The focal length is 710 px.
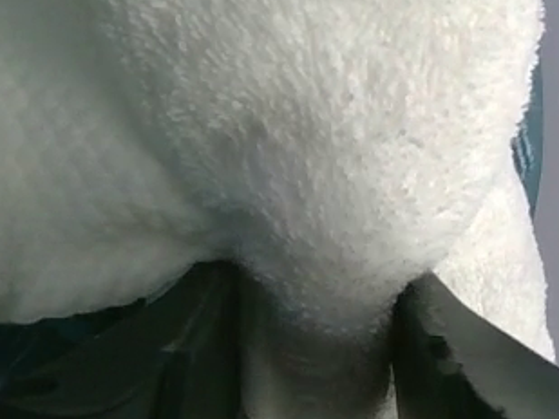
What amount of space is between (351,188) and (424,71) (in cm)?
2.1

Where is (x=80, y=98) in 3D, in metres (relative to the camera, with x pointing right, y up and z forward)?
(-0.033, 0.019, 0.120)

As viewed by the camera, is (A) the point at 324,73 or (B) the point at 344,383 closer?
(A) the point at 324,73

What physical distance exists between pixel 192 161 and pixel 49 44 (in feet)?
0.110

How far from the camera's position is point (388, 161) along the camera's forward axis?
0.108 meters

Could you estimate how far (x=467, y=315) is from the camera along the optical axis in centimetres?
10.4

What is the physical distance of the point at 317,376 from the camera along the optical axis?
0.130 metres

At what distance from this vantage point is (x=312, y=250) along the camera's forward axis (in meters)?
0.114

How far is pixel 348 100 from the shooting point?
10.4cm

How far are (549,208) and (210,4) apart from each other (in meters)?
0.350

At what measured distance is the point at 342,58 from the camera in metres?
0.103

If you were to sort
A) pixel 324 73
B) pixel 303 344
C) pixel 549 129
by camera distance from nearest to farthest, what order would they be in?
pixel 324 73 → pixel 303 344 → pixel 549 129

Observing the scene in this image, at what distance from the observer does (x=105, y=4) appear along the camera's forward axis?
0.349 feet

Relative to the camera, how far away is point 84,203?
0.407 ft

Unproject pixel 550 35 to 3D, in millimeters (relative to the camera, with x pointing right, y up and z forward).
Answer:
(138, 89, 346)

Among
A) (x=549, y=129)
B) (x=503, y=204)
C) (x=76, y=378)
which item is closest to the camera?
(x=76, y=378)

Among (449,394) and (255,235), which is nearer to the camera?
(449,394)

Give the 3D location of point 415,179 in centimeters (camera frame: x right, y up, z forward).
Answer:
(2.2, 0.5, 11.1)

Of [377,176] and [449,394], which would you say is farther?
[377,176]

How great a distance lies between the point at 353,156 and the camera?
0.351 ft

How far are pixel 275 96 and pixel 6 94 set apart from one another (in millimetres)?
51

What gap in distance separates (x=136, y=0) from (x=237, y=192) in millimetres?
33
